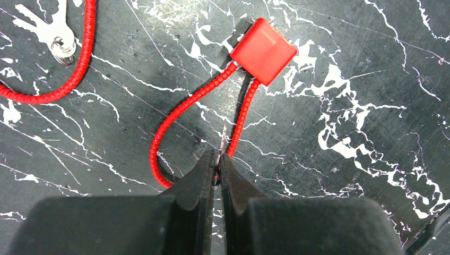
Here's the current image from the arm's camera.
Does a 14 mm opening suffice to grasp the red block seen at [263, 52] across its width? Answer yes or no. no
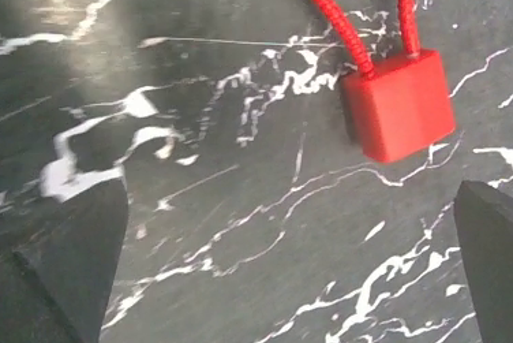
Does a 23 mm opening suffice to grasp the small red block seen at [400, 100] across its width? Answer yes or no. no
